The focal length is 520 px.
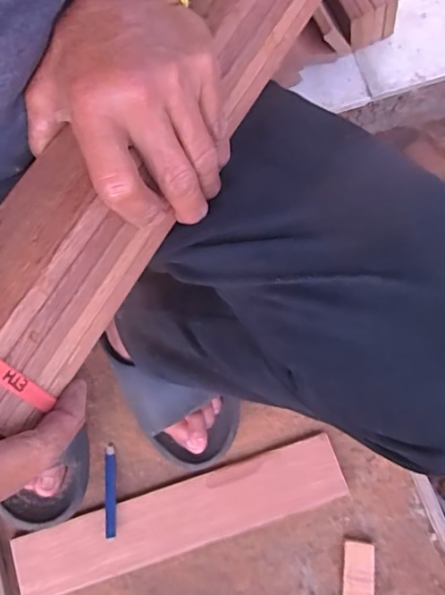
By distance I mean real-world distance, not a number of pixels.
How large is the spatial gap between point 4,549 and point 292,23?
572 mm

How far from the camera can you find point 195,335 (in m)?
0.388

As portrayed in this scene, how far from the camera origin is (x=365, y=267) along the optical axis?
0.738 ft

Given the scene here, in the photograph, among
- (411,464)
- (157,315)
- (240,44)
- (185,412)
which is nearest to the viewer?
(411,464)

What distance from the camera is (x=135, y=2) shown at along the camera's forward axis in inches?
9.38

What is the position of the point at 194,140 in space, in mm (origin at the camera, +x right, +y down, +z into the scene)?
(-14, -76, 245)

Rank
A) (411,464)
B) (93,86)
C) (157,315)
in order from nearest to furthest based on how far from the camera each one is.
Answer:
(93,86)
(411,464)
(157,315)

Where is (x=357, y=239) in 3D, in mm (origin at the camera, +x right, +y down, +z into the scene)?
(58, -26, 235)

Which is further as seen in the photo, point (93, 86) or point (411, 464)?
point (411, 464)

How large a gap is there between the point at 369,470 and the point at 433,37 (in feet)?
1.533

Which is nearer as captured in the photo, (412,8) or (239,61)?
(239,61)

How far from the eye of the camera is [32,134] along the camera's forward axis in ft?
0.880

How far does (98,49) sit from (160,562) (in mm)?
528

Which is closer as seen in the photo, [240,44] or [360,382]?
[360,382]

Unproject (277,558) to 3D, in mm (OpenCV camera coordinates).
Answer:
(54, 272, 584)

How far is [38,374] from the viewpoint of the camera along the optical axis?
24.0cm

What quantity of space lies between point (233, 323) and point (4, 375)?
152 millimetres

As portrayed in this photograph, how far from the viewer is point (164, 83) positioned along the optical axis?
0.740 feet

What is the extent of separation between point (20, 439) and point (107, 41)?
18.3cm

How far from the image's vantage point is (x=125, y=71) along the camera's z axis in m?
0.218

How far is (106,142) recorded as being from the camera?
22.0 centimetres

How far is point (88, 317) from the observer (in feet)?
0.845

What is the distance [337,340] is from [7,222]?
0.556 feet
